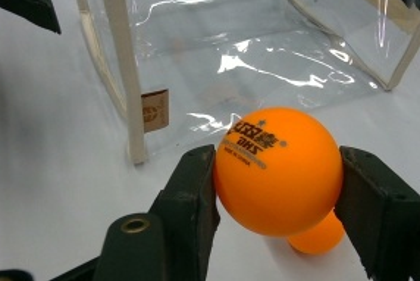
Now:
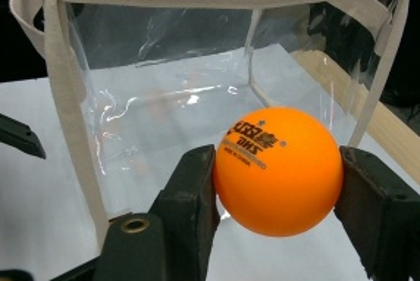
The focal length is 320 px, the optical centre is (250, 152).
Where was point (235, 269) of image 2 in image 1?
hidden
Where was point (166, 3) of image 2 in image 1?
out of view
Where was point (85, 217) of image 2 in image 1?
[110, 118]
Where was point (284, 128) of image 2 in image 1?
moved
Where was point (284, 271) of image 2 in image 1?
hidden
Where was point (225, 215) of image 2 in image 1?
hidden
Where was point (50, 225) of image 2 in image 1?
[70, 127]
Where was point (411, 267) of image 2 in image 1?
on the gripper
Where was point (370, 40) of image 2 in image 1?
out of view
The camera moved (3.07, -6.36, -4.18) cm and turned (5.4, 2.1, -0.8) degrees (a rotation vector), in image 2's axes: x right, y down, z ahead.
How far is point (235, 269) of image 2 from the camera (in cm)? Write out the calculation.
Same point in image 1: hidden, so can't triangulate
Depth by eye ~ 27.8 cm
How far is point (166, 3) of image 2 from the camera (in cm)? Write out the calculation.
Same point in image 1: out of view, so can't triangulate
Depth by eye ~ 13.7 cm
